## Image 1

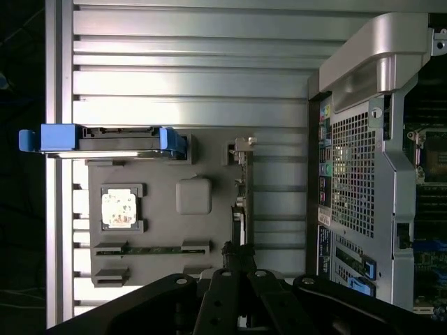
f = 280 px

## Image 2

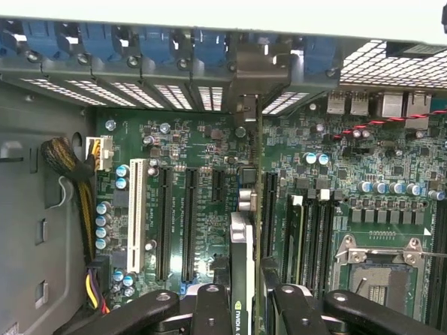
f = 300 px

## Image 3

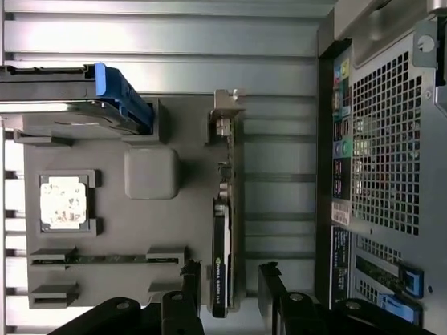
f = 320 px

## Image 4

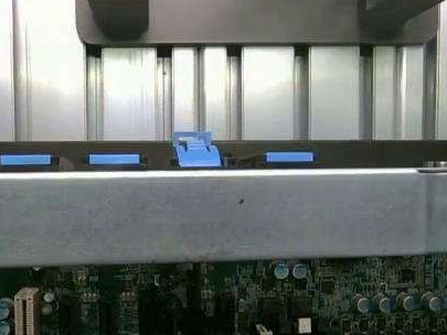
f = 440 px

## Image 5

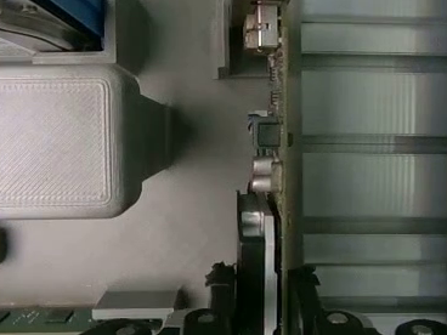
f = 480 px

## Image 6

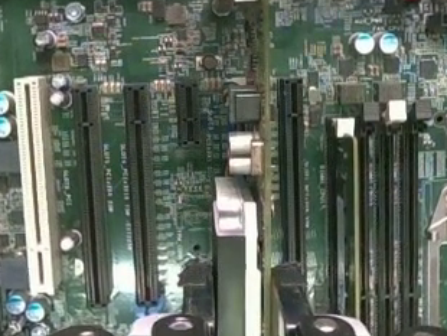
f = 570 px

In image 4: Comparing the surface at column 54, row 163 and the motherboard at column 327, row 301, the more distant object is the motherboard at column 327, row 301.
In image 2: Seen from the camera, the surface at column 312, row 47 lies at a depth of 11 cm.
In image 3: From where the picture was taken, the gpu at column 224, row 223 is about 24 cm away.
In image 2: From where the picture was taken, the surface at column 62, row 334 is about 18 cm away.
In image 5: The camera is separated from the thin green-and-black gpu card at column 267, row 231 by 15 cm.
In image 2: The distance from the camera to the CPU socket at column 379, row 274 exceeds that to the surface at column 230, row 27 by 16 cm.
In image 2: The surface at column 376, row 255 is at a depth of 24 cm.
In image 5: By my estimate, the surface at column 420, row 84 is 23 cm from the camera.
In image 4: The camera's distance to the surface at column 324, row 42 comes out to 26 cm.
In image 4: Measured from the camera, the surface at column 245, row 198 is 8 cm away.
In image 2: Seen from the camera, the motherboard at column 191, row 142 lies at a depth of 23 cm.
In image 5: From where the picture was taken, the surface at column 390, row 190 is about 24 cm away.
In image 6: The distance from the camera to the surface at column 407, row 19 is 23 cm.
